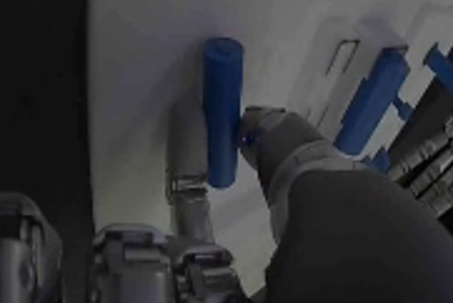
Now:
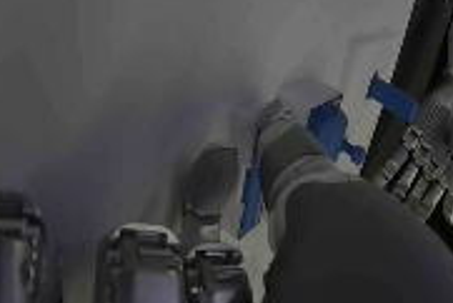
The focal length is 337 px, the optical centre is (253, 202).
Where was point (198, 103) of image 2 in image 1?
[294, 4]
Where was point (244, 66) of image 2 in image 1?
out of view
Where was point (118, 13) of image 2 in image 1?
out of view
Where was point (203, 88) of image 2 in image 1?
out of view
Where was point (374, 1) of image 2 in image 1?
out of view
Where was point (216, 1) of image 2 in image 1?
out of view
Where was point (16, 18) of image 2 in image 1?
out of view
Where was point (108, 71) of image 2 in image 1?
out of view
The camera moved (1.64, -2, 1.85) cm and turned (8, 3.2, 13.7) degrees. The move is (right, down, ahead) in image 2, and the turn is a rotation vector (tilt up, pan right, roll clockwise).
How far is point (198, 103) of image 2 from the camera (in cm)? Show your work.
Same point in image 1: (294, 4)
Lens distortion: too large to triangulate
Depth by eye ≈ 12.7 cm
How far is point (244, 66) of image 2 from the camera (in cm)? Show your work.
Same point in image 1: out of view, so can't triangulate
Depth by eye ≈ 14.0 cm
